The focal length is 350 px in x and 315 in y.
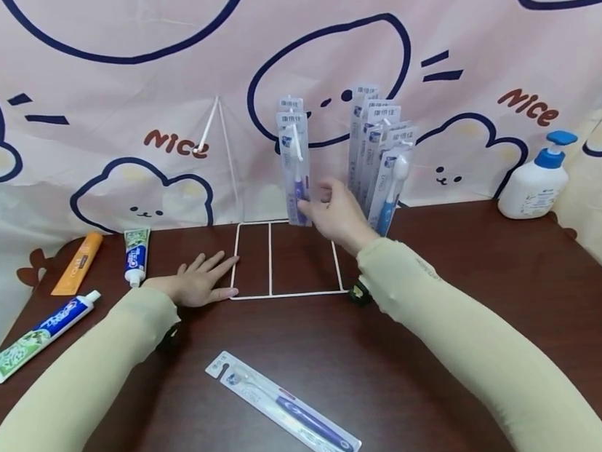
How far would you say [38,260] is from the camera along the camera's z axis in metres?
0.63

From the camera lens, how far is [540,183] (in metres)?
0.64

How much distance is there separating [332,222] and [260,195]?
0.30m

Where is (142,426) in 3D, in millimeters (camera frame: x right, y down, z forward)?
(-202, 284, 428)

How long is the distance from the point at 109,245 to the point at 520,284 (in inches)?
30.10

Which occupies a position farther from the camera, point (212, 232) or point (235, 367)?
point (212, 232)

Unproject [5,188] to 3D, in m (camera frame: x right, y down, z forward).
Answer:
(-0.478, -0.067, 0.555)

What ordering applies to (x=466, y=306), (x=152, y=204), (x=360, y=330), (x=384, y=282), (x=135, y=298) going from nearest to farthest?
(x=466, y=306), (x=384, y=282), (x=135, y=298), (x=360, y=330), (x=152, y=204)

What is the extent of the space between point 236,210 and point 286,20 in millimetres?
379

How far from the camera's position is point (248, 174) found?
2.204ft

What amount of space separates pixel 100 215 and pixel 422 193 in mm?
652

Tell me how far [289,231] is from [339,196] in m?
0.25

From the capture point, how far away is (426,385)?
1.513ft

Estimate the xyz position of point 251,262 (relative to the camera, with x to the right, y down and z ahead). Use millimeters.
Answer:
(-91, 74, 638)

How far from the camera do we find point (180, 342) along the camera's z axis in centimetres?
52.2

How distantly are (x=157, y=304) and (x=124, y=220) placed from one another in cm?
31.7

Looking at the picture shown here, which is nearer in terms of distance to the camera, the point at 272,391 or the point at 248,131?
the point at 272,391

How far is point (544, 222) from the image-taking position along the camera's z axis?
0.69 meters

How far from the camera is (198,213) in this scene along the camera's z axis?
68.8cm

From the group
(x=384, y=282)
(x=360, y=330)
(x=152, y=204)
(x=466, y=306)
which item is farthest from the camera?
(x=152, y=204)

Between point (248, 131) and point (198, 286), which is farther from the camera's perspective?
point (248, 131)

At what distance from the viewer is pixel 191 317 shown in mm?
555

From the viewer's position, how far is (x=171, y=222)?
71.1 cm
